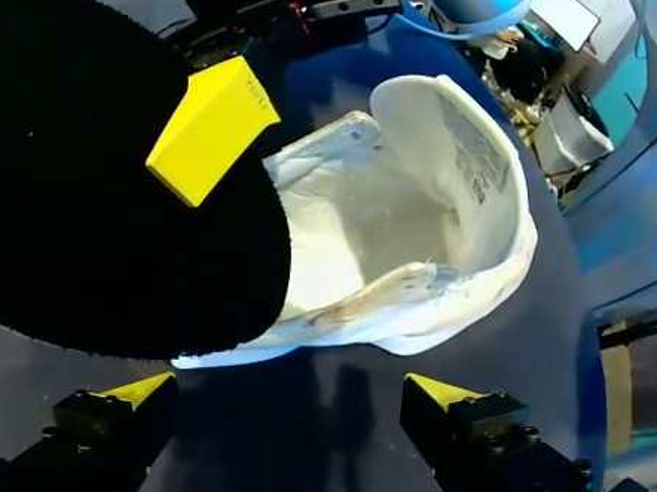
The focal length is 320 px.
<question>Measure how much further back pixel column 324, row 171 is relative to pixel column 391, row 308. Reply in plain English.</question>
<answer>by 30 millimeters</answer>
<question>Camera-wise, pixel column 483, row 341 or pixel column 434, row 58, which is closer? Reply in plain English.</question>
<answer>Pixel column 483, row 341, by the look of it.</answer>
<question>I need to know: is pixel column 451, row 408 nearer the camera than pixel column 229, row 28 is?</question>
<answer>yes</answer>
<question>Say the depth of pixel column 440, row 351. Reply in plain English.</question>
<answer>Maybe 217 millimeters.</answer>
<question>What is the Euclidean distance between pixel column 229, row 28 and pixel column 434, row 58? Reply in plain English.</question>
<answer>It comes to 401 millimeters.</answer>
